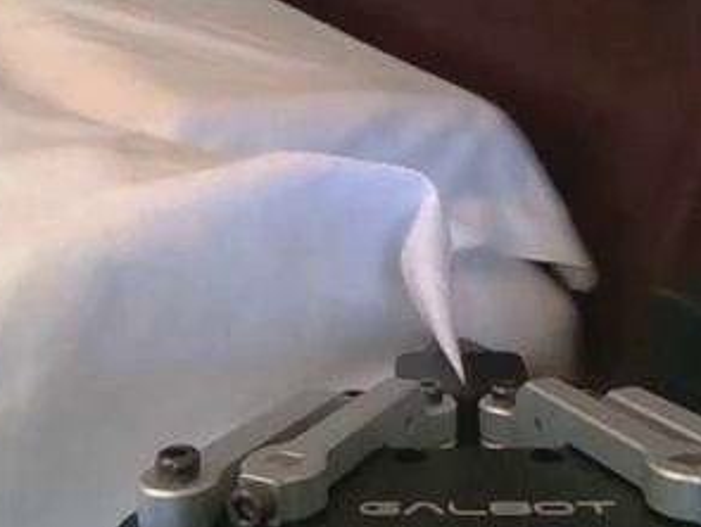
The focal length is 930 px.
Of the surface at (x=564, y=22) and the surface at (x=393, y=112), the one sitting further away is the surface at (x=564, y=22).
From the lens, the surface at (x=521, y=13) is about 0.879m away.
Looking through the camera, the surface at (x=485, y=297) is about 0.732m away.
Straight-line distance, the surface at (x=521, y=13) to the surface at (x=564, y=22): 0.055m.
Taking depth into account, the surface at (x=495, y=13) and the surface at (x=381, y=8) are 0.174m apart.
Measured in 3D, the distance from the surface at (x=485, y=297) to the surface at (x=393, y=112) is 0.164m.
